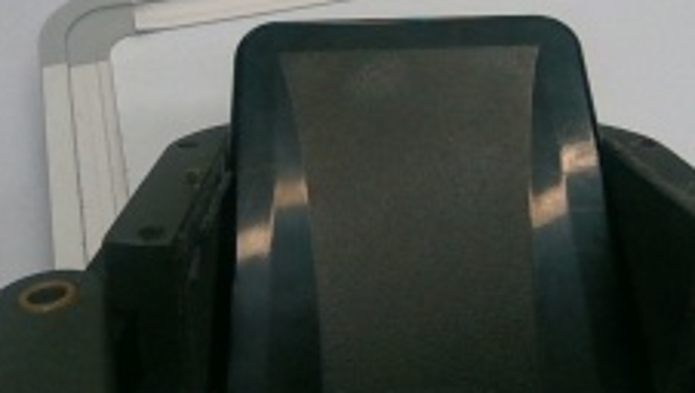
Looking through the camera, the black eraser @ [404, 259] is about 7.5 centimeters away.
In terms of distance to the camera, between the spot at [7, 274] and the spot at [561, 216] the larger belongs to the spot at [7, 274].
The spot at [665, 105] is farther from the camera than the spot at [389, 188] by 10.2 centimeters.
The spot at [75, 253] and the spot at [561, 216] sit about 10.4 centimeters from each other.
